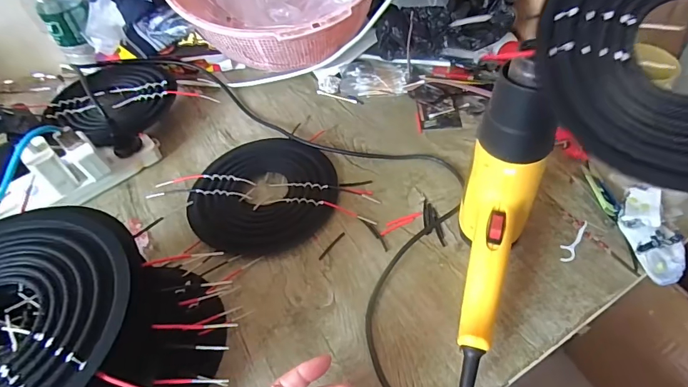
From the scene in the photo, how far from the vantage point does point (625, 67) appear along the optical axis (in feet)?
0.817

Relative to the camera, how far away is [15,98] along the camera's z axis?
0.717m

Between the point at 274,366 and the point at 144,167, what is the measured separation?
341 millimetres

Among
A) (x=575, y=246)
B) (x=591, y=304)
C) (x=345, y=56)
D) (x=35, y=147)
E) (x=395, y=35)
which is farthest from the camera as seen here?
(x=345, y=56)

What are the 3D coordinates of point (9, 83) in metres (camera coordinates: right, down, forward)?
(-0.541, -0.181, 0.752)

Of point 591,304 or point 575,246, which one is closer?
point 591,304

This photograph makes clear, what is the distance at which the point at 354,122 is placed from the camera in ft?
2.091

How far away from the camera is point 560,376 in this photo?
3.261 ft

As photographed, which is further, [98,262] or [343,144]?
[343,144]

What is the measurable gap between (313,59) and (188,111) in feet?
0.686

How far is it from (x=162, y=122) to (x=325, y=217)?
317 millimetres

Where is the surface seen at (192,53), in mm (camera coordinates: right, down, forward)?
(-245, -231, 726)

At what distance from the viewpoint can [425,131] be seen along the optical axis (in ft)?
2.016

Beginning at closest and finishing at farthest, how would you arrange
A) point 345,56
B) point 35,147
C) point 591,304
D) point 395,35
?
point 591,304
point 35,147
point 395,35
point 345,56

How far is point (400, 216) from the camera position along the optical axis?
0.516 meters

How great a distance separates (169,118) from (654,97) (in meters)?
0.629

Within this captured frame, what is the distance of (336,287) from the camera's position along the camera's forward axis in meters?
0.466

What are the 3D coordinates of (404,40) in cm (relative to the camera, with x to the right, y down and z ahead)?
(9.2, -22.9, 62.9)

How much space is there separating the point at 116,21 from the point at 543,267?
706 millimetres

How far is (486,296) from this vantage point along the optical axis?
36.3 cm

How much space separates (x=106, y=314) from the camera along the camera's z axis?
12.23 inches

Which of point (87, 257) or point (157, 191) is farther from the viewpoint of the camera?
point (157, 191)

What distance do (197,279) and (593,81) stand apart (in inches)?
16.73
